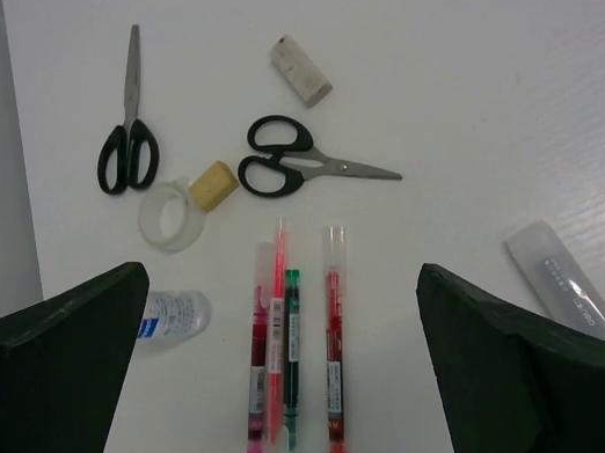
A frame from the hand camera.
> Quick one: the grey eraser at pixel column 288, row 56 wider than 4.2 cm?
No
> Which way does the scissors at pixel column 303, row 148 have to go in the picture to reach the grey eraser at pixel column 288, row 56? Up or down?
up
